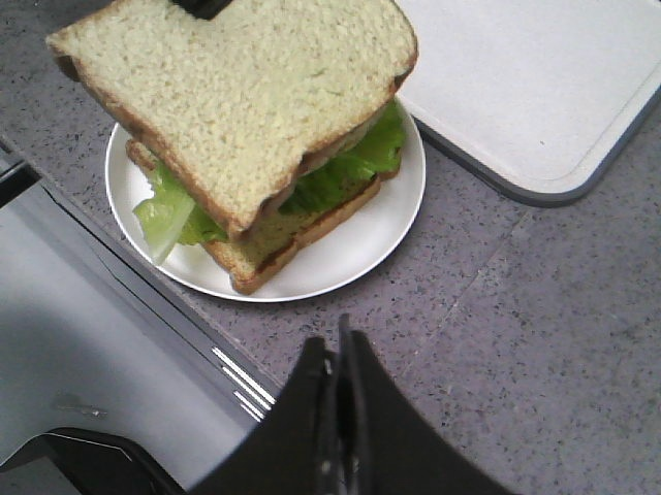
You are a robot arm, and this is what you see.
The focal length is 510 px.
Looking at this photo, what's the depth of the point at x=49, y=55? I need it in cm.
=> 34.8
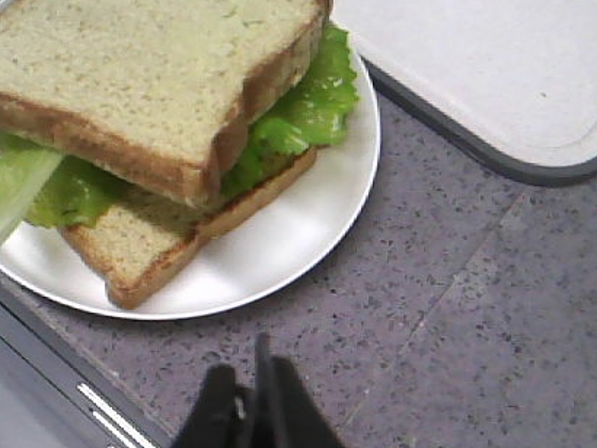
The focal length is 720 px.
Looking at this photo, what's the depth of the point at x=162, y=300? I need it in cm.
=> 26.7
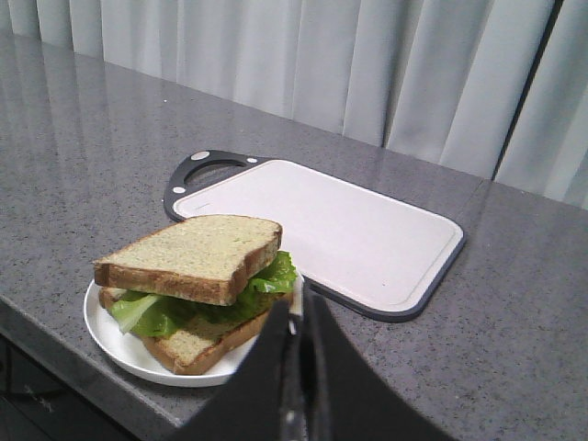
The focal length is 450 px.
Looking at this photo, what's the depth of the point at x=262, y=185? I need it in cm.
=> 61.6
